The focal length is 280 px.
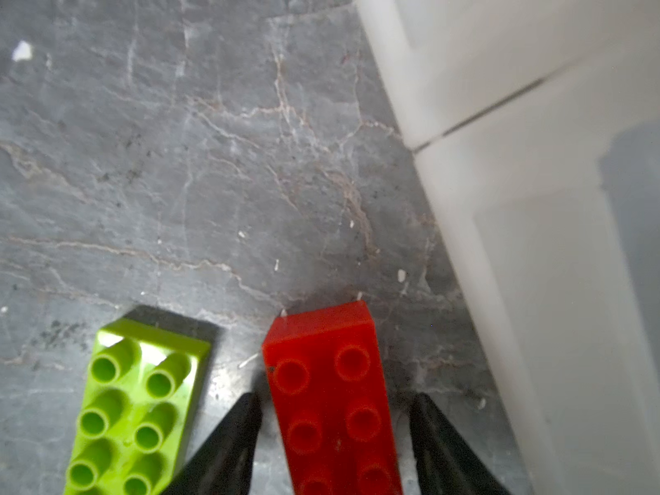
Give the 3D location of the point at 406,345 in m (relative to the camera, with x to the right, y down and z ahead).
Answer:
(0.027, 0.032, 0.095)

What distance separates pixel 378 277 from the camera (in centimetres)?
9.3

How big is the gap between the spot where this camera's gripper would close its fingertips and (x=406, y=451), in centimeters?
3.3

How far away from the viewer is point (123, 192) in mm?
91

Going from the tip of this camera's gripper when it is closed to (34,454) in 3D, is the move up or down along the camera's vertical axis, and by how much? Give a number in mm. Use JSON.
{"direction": "down", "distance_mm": 18}

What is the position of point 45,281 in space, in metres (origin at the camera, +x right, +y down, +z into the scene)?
(-0.093, 0.010, 0.094)

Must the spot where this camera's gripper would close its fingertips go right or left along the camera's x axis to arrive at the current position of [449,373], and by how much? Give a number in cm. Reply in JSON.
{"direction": "right", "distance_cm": 4.0}

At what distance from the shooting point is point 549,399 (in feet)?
0.194

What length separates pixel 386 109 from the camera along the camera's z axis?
87mm

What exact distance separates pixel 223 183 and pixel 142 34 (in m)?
0.047

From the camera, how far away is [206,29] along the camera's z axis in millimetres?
85

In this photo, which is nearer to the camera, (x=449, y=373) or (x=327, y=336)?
(x=327, y=336)

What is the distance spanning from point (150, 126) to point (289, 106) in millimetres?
44

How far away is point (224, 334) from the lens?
9.5cm

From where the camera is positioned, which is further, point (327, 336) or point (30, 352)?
point (30, 352)

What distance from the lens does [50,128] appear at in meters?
0.089

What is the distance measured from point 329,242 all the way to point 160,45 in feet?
0.251

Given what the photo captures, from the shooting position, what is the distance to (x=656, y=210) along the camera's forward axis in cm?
8.7

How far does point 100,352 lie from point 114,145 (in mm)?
59

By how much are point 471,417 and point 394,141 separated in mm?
95

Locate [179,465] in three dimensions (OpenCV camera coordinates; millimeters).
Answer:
(-51, 69, 96)

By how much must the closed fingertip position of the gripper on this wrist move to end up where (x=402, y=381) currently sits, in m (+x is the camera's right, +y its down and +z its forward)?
(0.024, -0.006, 0.002)

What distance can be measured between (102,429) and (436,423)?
0.321 ft

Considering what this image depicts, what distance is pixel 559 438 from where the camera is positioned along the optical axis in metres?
0.061
